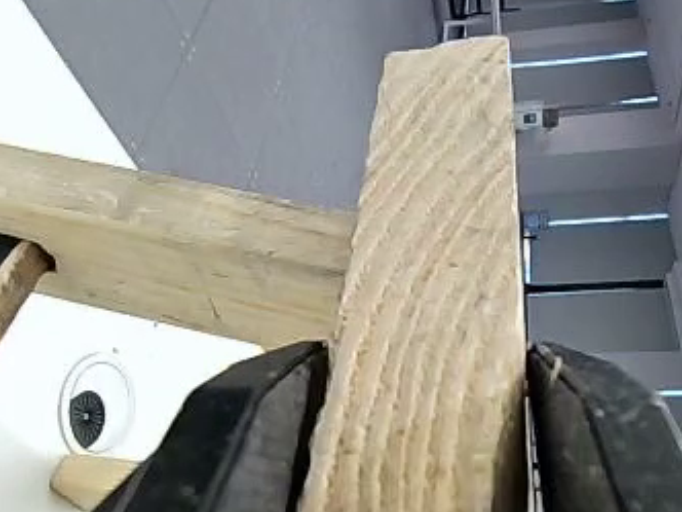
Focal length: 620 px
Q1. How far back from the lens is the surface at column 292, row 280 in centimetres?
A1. 13.0 centimetres

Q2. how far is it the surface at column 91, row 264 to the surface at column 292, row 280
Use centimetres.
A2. 5.2 centimetres

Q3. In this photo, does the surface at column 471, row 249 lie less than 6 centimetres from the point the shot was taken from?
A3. no

